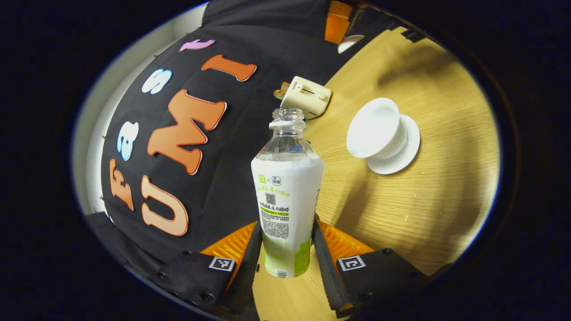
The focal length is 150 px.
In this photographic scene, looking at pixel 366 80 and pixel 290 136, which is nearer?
pixel 290 136

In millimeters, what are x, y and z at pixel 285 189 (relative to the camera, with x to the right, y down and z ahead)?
(-1, 18, 90)

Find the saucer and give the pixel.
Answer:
(401, 153)

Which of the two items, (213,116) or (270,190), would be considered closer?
(270,190)

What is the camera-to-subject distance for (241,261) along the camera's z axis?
69 mm

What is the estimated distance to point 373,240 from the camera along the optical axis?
0.359ft

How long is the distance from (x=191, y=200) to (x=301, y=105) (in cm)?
59.2

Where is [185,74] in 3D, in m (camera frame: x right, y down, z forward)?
(-0.489, -0.492, 0.422)

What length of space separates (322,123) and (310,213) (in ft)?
1.279

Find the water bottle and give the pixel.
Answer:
(287,195)

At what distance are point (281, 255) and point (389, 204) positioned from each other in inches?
4.79

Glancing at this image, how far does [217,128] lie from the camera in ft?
1.669

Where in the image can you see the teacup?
(374, 129)

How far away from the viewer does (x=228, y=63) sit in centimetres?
45.0

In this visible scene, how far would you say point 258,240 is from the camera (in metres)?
0.108

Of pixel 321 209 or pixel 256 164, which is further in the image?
pixel 321 209

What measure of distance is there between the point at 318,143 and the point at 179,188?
22.36 inches

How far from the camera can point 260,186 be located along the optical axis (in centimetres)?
9.7

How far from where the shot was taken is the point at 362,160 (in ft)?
0.625

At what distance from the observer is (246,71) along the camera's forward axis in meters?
0.477
